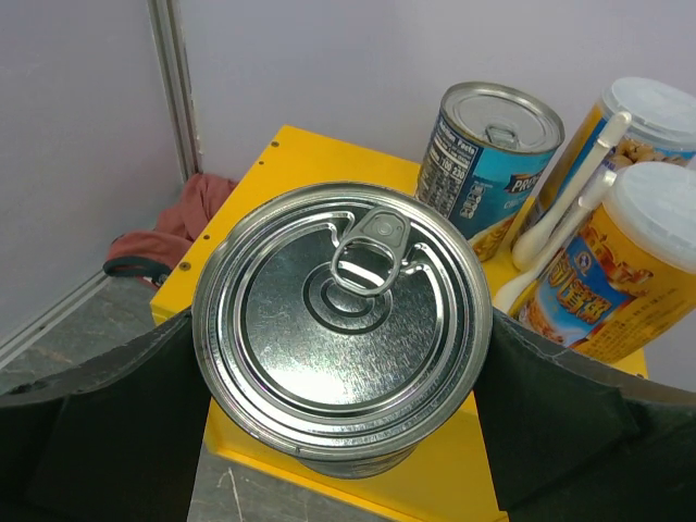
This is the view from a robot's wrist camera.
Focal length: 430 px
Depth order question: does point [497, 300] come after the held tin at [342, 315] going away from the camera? Yes.
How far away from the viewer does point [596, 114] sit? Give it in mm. 263
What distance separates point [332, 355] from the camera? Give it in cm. 11.4
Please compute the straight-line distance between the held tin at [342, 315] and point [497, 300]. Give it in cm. 20.1
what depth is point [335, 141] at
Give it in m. 0.431
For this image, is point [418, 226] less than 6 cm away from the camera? No.
